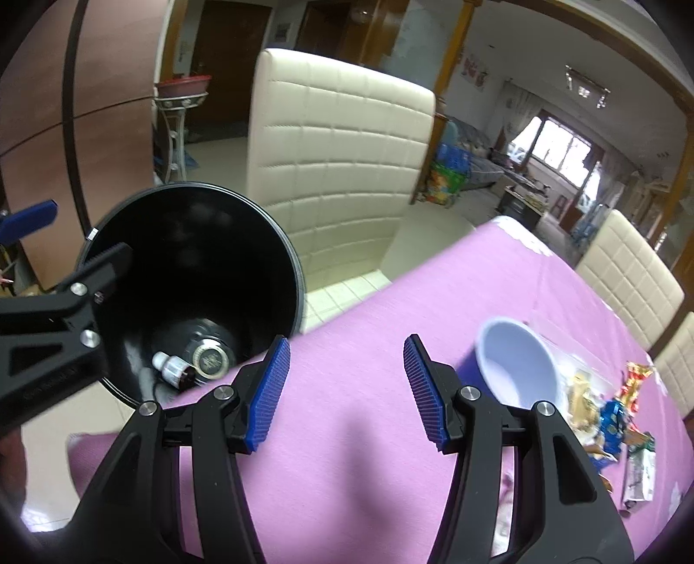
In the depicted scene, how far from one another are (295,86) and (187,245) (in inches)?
9.96

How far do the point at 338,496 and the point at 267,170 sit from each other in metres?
0.378

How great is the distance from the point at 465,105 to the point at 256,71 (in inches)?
179.23

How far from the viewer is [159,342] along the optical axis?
0.318m

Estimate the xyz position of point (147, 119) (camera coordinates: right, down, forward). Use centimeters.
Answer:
(-82.2, -65.8, 72.4)

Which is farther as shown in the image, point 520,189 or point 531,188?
point 531,188

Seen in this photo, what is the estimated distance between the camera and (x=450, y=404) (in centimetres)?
6.8

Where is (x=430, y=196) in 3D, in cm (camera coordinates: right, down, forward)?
(83.4, -81.5, 248.4)

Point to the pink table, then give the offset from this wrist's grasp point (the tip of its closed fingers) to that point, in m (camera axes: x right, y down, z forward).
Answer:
[434,304], offset (0.082, -0.012, 0.115)

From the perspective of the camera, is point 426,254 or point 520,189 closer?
point 426,254

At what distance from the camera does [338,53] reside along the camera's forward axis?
6.418 feet

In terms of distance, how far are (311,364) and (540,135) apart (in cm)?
613.6

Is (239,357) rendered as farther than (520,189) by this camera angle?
No

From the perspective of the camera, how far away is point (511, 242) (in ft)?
1.396

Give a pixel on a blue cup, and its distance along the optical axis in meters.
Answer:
(518, 367), 0.175 meters

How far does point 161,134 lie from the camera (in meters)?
1.146

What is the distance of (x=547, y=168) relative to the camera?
399.2 centimetres

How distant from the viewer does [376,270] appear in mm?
739

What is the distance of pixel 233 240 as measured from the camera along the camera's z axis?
0.266 m
